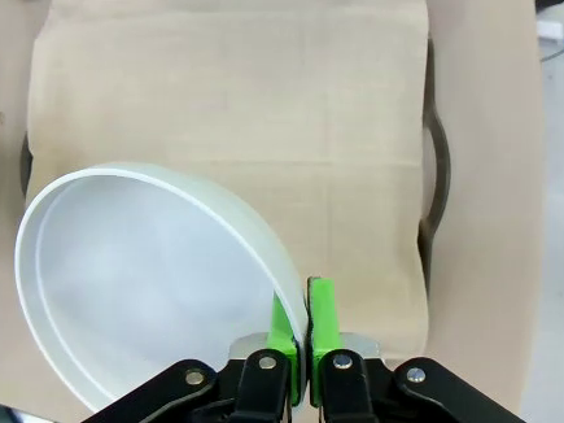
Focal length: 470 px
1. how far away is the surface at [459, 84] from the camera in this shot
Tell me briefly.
That's 41.3 cm.
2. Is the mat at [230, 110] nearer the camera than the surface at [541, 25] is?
Yes.
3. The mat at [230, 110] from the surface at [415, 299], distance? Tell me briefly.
Estimated: 24.3 cm.
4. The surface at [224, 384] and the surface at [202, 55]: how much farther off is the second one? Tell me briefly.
Something like 32.2 cm.
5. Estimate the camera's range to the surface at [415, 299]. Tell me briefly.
The surface at [415, 299] sits about 40.5 cm away.
